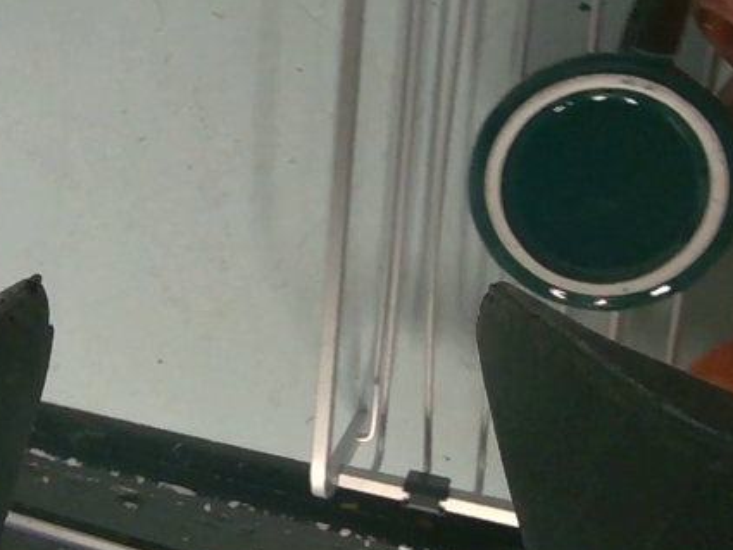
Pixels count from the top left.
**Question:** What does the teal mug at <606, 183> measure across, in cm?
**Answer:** about 7.9 centimetres

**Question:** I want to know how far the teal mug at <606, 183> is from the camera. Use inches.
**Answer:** about 9.0 inches

